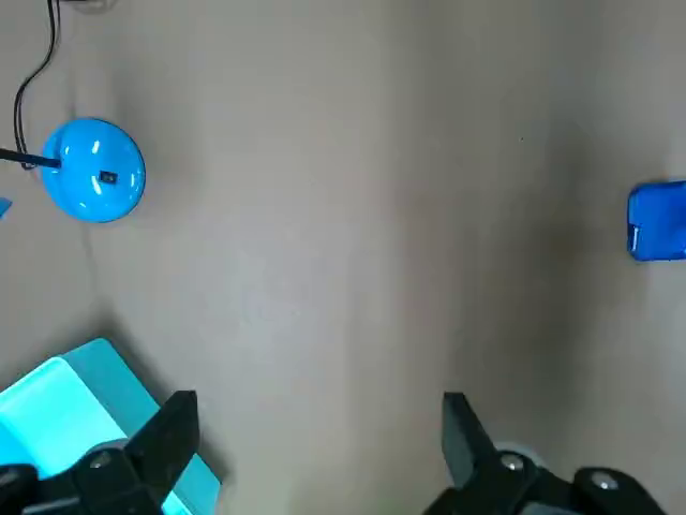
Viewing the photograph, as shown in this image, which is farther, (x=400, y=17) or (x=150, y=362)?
(x=150, y=362)

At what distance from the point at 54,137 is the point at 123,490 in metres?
0.626

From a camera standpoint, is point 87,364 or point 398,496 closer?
point 87,364

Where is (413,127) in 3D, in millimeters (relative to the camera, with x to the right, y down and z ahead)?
(94, -187, 569)

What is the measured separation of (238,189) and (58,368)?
0.386 meters

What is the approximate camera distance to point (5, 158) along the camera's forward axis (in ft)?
1.565

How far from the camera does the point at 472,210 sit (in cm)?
58.8

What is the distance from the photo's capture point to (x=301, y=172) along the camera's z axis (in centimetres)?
58.0

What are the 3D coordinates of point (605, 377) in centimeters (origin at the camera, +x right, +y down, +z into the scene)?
(39.7, 17.3, 62.9)

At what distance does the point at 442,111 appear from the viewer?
0.566 m

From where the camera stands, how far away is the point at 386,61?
555mm

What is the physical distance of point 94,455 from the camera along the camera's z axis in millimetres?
97

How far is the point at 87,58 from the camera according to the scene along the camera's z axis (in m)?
0.554

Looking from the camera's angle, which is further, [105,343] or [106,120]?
[105,343]

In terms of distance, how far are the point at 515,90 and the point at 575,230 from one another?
21.4 centimetres

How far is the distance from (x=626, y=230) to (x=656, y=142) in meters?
0.125

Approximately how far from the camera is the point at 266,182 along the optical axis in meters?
0.582

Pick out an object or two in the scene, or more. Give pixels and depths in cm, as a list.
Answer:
- bin [64,413]: 63.4 cm
- tray [657,219]: 56.6 cm
